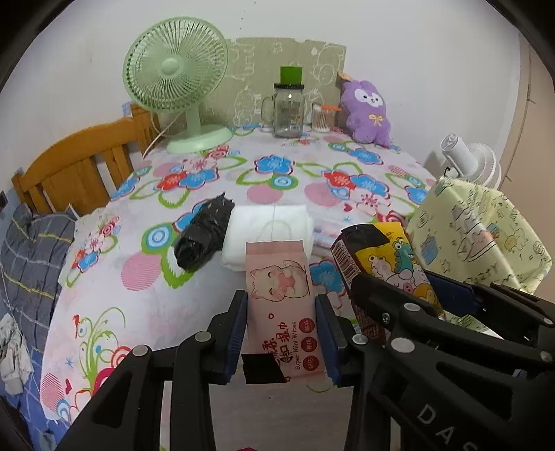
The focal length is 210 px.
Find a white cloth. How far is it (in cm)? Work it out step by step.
Location: (263, 223)
Edge pixels: (224, 238), (313, 237)
Apparent size = sqrt((313 - 224)^2 + (238 - 237)^2) = 89 px
Actual size: about 8.8 cm
Depth = focal length * actual size / apparent size = 210 * 8.8 / 89 = 20.8 cm
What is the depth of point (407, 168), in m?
0.41
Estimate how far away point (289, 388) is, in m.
0.14
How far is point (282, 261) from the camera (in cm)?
13.4
